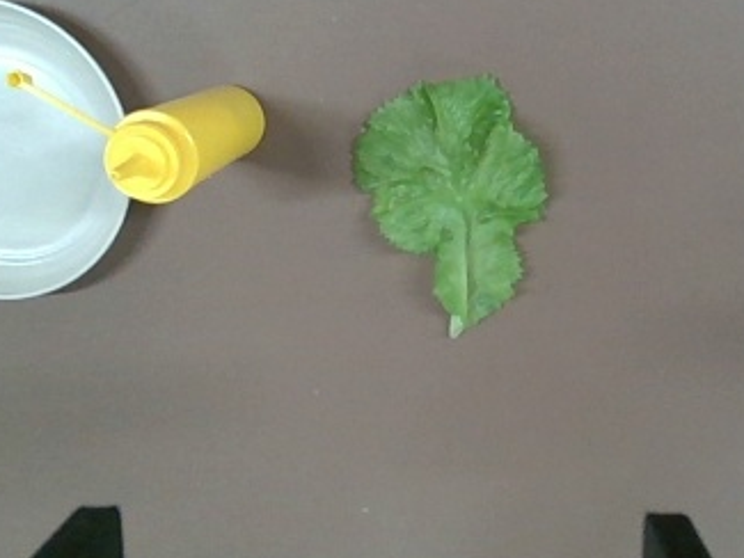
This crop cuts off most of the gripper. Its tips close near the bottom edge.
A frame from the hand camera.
The lateral offset of the lettuce leaf from the gripper fingertips is 1.3 cm to the right.
From the look of it, the lettuce leaf is 56.6 cm from the camera.
In the wrist view, the vertical jog that puts the tool tip in line with the lettuce leaf is 4.1 cm up.
